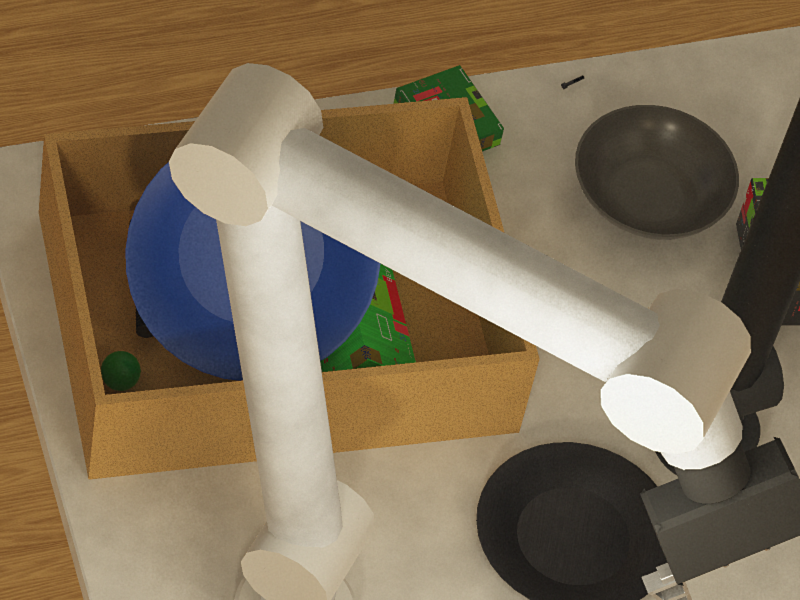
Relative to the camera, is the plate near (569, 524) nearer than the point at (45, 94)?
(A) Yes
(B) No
A
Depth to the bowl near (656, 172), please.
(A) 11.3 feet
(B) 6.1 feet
A
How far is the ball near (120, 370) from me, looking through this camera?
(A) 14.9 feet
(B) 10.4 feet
B
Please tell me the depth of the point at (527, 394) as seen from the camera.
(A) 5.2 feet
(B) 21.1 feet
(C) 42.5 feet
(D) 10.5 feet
D
